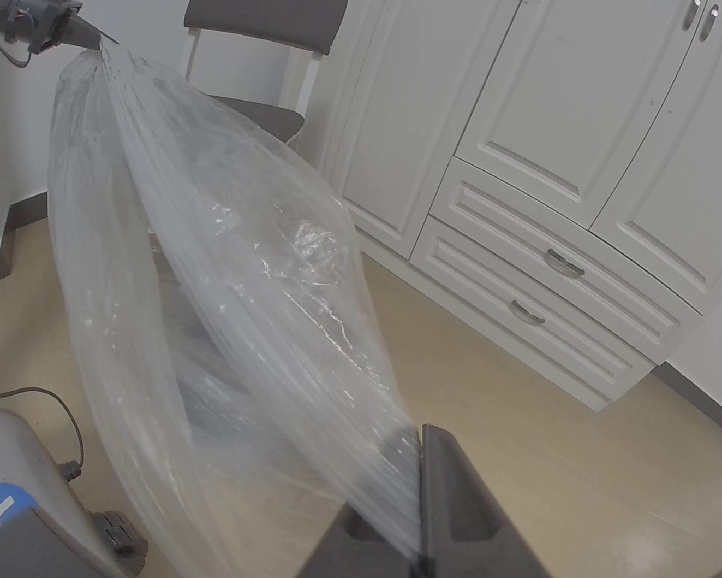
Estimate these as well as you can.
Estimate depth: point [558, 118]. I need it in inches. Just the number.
19.0
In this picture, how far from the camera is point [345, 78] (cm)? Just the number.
80.4
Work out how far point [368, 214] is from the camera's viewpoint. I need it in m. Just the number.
0.953
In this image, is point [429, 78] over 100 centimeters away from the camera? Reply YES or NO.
NO
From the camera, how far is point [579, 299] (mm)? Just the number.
587
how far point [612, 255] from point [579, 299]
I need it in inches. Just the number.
5.6
